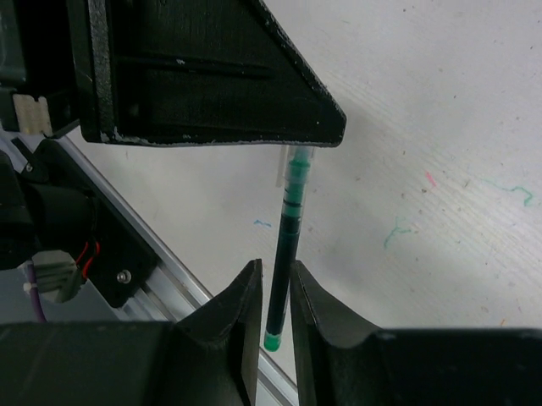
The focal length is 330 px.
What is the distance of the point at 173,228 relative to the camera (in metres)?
0.32

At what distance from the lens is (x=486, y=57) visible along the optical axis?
0.24 metres

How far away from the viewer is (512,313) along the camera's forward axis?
0.23m

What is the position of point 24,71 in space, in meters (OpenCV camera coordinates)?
(-0.064, -0.035, 0.084)

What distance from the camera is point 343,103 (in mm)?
274

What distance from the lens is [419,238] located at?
251mm

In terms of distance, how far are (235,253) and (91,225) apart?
14.8cm

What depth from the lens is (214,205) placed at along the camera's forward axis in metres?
0.31

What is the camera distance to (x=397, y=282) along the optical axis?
0.26m

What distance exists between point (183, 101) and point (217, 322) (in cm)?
6.9

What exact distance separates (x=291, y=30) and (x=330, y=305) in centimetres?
26.9

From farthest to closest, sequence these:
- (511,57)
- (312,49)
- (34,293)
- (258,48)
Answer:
(34,293) → (312,49) → (511,57) → (258,48)

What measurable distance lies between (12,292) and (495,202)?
0.50 m

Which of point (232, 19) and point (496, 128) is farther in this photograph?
point (496, 128)

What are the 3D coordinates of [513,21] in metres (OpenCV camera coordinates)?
(0.170, -0.134, 0.237)

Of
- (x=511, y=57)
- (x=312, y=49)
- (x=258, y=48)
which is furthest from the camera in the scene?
(x=312, y=49)

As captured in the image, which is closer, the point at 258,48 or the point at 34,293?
the point at 258,48

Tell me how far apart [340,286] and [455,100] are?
0.548 ft

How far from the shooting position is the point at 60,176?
0.36 m

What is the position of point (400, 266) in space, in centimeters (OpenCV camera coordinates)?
(9.4, 4.4, 25.5)

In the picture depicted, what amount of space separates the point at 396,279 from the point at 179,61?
220 millimetres

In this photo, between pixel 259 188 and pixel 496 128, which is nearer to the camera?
pixel 496 128

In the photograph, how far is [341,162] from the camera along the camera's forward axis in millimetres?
272
